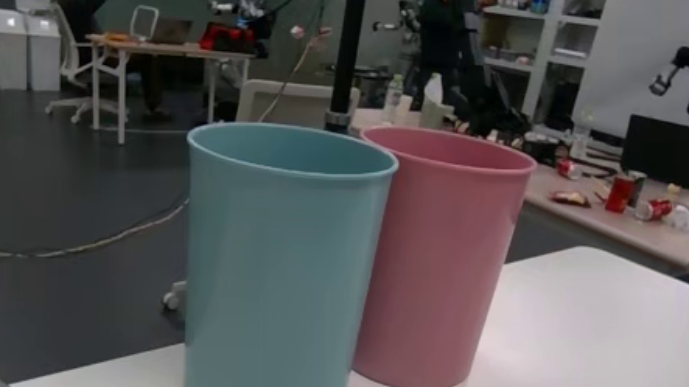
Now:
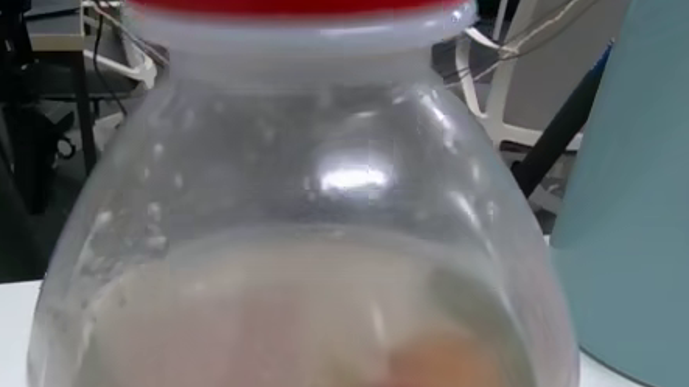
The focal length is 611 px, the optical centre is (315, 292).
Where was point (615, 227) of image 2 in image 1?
[199, 338]
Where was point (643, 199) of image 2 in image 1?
[206, 321]
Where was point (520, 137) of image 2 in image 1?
hidden
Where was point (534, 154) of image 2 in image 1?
hidden
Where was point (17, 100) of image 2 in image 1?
out of view
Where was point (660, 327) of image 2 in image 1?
out of view
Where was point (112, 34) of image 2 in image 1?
out of view
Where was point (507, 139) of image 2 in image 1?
hidden
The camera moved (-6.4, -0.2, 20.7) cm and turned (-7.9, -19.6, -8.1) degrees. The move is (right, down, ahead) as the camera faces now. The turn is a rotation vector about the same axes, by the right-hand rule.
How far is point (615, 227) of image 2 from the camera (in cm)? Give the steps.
In image 1: (199, 338)
Lens distortion: small
With the camera's turn undone = (199, 338) rotated by (7.9, 19.6, 8.1) degrees = (410, 251)
Disparity in x = 410 - 615 = -205 px
Pixels from centre = 410 - 315 = 95 px
Depth = (focal length * move right - pixels from centre * move ahead) / disparity = (611 * (-6.4) - 95 * 20.7) / (-205) = (-3910.4 - 1966.5) / (-205) = -5876.9 / (-205) = 28.7 cm
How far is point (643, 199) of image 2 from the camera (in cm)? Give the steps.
In image 1: (206, 321)
Lens distortion: small
With the camera's turn undone = (206, 321) rotated by (7.9, 19.6, 8.1) degrees = (420, 235)
Disparity in x = 420 - 643 = -223 px
Pixels from centre = 420 - 315 = 105 px
Depth = (focal length * move right - pixels from centre * move ahead) / disparity = (611 * (-6.4) - 105 * 20.7) / (-223) = (-3910.4 - 2173.5) / (-223) = -6083.9 / (-223) = 27.3 cm
